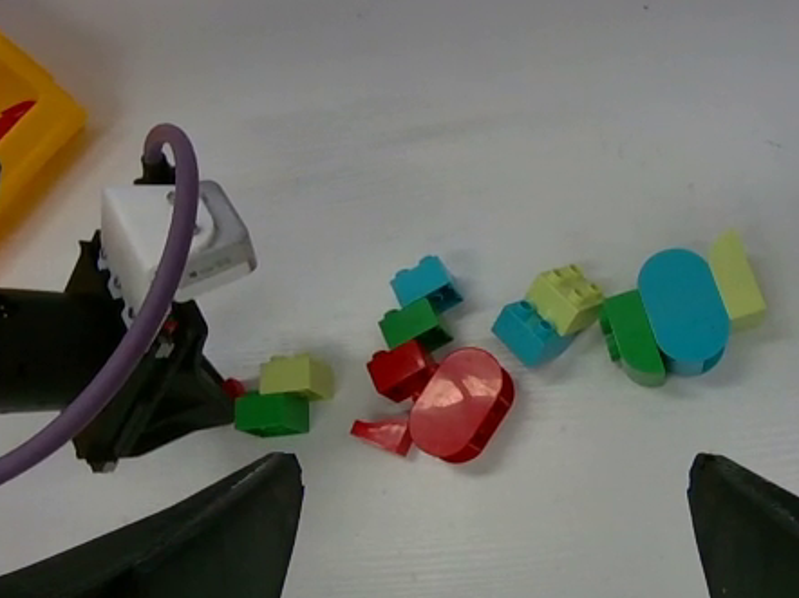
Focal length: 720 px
Swiping the green brick at pixel [266, 416] away from the gripper: right or left, from the camera's view?
Left
To touch the green brick at pixel [266, 416] and then the light blue brick at pixel [523, 331], should the gripper travel to the left or right?
Right
If the light blue brick at pixel [523, 331] were shoved to the left across the picture, would it head toward the middle or the edge?
The middle
With a gradient filter shading the lower part of the frame, which of the yellow-green brick at pixel [733, 271] or the green brick at pixel [266, 416] receives heavier shading?
The green brick
With y growing downward, would a filter keeping objects whose y is smaller than the y of the yellow-green brick at pixel [733, 271] keep the green brick at pixel [266, 416]?
No
